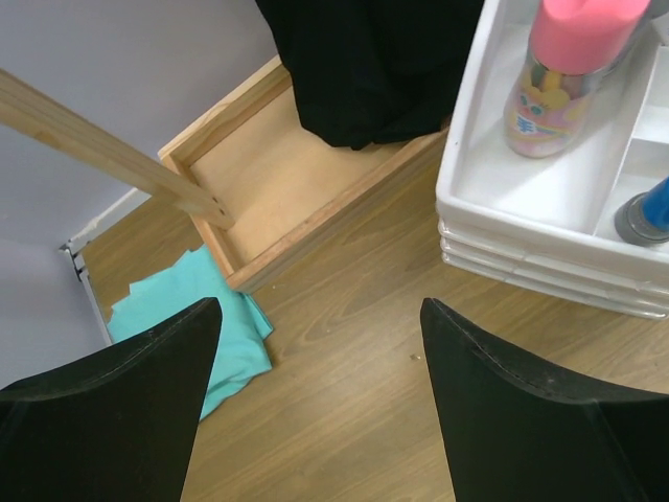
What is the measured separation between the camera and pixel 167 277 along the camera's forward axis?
1.831 ft

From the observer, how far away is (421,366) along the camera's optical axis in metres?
0.47

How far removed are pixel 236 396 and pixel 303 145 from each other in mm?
346

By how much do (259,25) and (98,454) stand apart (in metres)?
0.56

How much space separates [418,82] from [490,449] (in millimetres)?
415

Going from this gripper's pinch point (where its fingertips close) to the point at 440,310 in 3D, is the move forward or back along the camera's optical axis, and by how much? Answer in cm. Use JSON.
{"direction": "back", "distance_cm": 2.0}

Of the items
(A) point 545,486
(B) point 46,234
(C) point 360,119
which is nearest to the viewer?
(A) point 545,486

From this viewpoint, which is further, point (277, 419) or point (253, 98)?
point (253, 98)

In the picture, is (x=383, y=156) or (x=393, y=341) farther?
(x=383, y=156)

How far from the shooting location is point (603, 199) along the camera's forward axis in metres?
0.25

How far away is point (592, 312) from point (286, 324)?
1.156 ft

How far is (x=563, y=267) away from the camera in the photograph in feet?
1.05

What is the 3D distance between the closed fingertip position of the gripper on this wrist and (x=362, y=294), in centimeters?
36.2

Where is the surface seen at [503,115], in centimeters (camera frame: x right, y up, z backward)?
(12.0, 10.2, -29.5)

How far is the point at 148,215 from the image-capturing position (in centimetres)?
62.1

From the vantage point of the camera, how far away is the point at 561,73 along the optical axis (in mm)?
200

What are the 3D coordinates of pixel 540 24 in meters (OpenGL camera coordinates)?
(0.094, 0.106, -0.186)

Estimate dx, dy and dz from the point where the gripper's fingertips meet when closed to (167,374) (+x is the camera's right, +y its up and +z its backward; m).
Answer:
(-0.037, -0.012, 0.045)

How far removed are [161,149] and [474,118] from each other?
0.49 metres

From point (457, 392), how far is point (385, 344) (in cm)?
38.9

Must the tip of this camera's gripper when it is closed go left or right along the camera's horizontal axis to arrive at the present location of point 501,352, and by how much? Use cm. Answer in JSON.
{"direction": "right", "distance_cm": 4.4}

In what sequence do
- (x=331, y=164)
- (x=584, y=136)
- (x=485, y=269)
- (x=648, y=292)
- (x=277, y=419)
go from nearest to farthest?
(x=584, y=136) < (x=648, y=292) < (x=485, y=269) < (x=277, y=419) < (x=331, y=164)

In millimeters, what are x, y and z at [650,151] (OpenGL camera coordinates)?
(183, 61, -236)

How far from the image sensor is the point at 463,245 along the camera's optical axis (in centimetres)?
38.7

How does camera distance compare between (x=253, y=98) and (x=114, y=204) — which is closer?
(x=253, y=98)

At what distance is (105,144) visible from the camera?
1.207ft

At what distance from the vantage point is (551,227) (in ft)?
0.83
